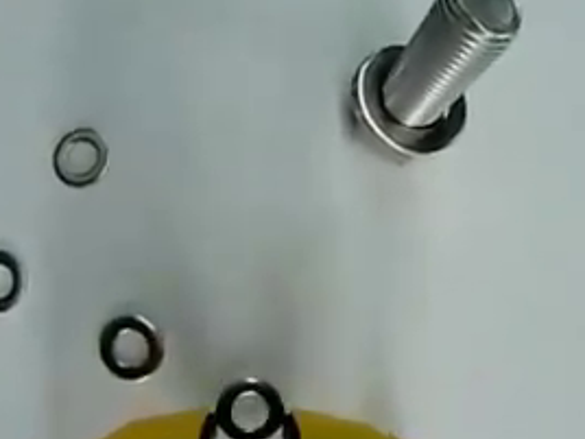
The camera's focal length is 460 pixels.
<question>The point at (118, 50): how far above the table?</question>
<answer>Its height is 0.0 cm.</answer>
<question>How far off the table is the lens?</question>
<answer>It's 13.3 cm up.</answer>
